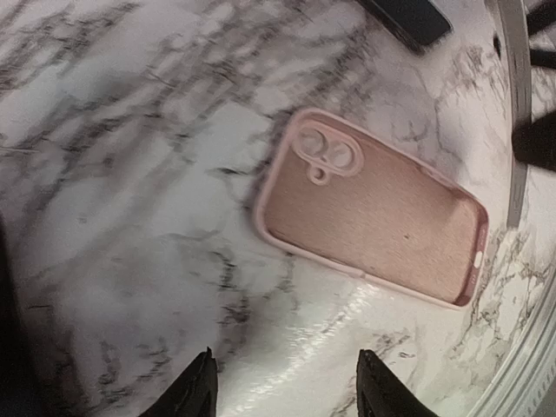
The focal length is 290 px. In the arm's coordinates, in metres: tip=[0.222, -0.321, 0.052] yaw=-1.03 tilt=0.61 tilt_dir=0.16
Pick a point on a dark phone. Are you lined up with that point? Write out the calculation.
Dark phone: pixel (413, 21)
Where the gripper would land if lowered straight down: (262, 333)
Offset right in the image ≈ 0.118 m
Offset up in the image ≈ 0.215 m
Image right, in the arm's axes = (cos(yaw), sin(yaw)) = (cos(-1.03), sin(-1.03)) = (0.515, -0.857)
Image up, in the arm's axes = (-sin(yaw), cos(yaw)) = (0.857, 0.515)
Move = offset right × image right + offset up × image up = 0.118 × (0.515, -0.857) + 0.215 × (0.857, 0.515) = (0.245, 0.010) m
Goal = tip + move = (0.222, -0.321) + (0.245, 0.010) = (0.467, -0.311) m
Length of the move = √(0.245² + 0.010²) = 0.245 m
Lined up (within 0.02 m)? 0.245 ≥ 0.02, so no
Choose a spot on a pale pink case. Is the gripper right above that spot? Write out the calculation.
Pale pink case: pixel (346, 201)
Where the gripper would land if lowered straight down: (262, 333)
Offset right in the image ≈ 0.047 m
Offset up in the image ≈ 0.068 m
Image right, in the arm's axes = (cos(yaw), sin(yaw)) = (cos(-1.03), sin(-1.03)) = (0.515, -0.857)
Image up, in the arm's axes = (-sin(yaw), cos(yaw)) = (0.857, 0.515)
Move = offset right × image right + offset up × image up = 0.047 × (0.515, -0.857) + 0.068 × (0.857, 0.515) = (0.082, -0.005) m
Goal = tip + move = (0.222, -0.321) + (0.082, -0.005) = (0.304, -0.326) m
Length of the move = √(0.082² + (-0.005)²) = 0.082 m
Lined up (within 0.02 m)? 0.082 ≥ 0.02, so no
